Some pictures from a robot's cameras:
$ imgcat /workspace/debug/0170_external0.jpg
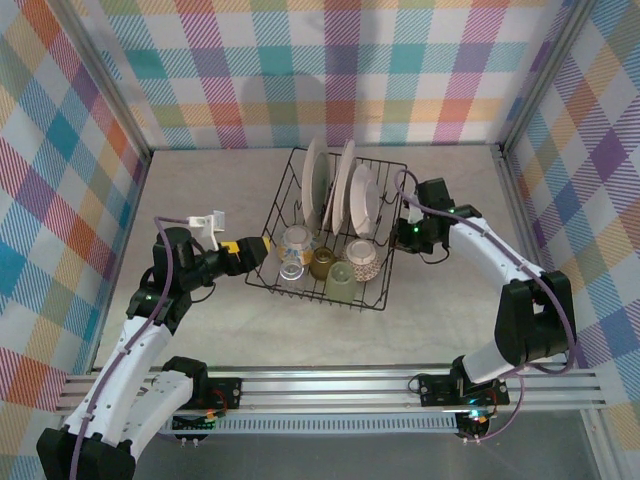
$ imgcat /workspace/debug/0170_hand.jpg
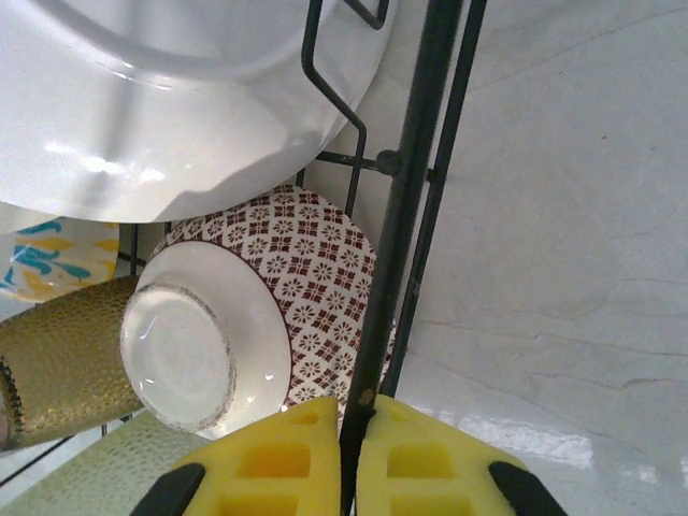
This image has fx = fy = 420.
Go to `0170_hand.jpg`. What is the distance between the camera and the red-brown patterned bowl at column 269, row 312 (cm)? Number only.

13.6

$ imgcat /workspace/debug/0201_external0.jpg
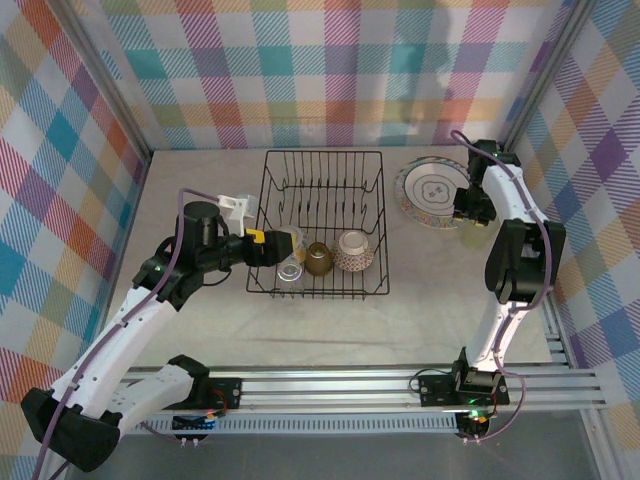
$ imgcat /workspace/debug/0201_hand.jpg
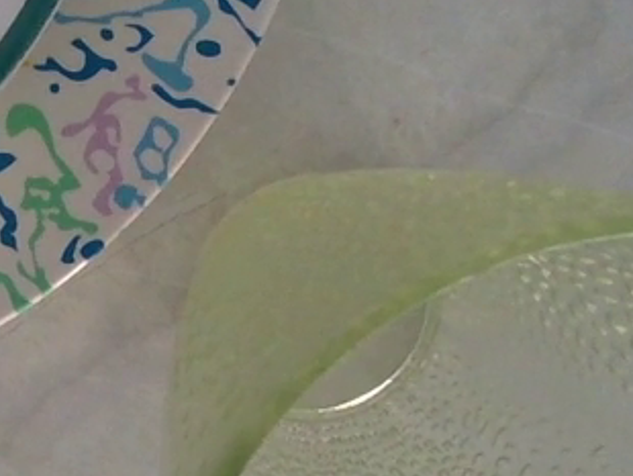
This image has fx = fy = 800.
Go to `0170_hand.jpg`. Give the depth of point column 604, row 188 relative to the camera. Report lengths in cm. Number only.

15.3

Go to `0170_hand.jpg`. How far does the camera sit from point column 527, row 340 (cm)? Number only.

17.3

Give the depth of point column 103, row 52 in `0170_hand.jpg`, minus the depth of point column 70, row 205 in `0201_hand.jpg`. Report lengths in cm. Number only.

-5.3

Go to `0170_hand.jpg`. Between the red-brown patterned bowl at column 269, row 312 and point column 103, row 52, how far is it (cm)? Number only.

8.2

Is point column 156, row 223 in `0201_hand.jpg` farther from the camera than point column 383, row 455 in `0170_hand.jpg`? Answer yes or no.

yes

